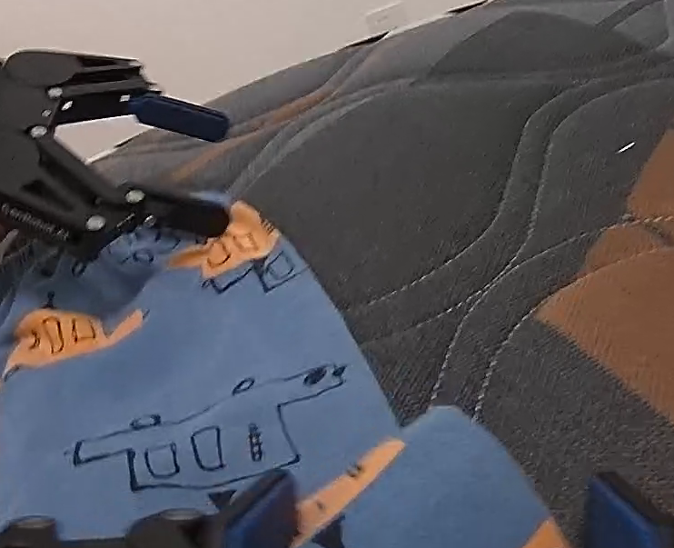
**Question:** What depth would a depth sensor at the camera report for the spot at pixel (540, 440)? Tell me briefly.
**Answer:** Around 21.9 cm.

**Question:** What depth would a depth sensor at the camera report for the spot at pixel (656, 331)? Tell me briefly.
**Answer:** Around 23.9 cm.

**Question:** What depth would a depth sensor at the camera report for the spot at pixel (354, 127)? Tell me briefly.
**Answer:** Around 46.9 cm.

**Question:** What depth would a depth sensor at the camera report for the spot at pixel (531, 331)? Tell me briefly.
**Answer:** Around 26.3 cm.

**Question:** What depth would a depth sensor at the camera report for the spot at pixel (534, 186)? Tell me briefly.
**Answer:** Around 34.4 cm.

**Question:** What depth would a depth sensor at the camera report for the spot at pixel (441, 340)? Tell me briefly.
**Answer:** Around 27.4 cm.

**Question:** What's the length of the vector from the spot at pixel (540, 440) to the spot at pixel (534, 186)? Tell me briefly.
**Answer:** roughly 16.5 cm

